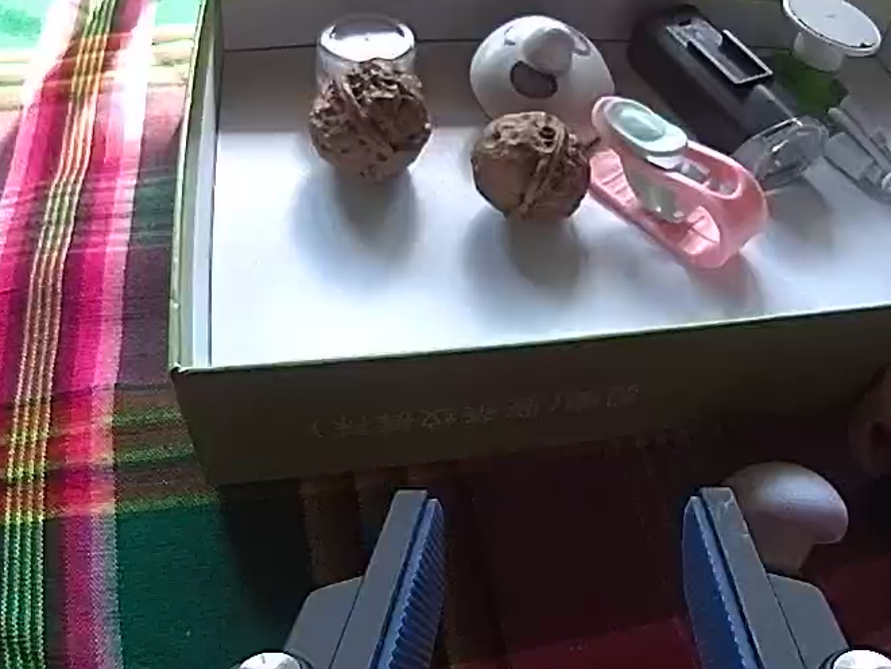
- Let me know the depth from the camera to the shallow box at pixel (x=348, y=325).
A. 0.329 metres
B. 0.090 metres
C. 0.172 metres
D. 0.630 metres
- C.
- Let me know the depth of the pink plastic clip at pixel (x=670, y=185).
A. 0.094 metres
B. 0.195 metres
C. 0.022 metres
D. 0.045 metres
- B.
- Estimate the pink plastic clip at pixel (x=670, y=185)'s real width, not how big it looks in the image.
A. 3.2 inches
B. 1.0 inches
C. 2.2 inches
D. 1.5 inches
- B.
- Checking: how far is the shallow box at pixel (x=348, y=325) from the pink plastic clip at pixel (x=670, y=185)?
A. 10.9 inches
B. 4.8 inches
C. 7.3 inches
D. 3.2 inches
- D.
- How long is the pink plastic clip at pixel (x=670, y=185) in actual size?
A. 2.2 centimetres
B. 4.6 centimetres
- B.
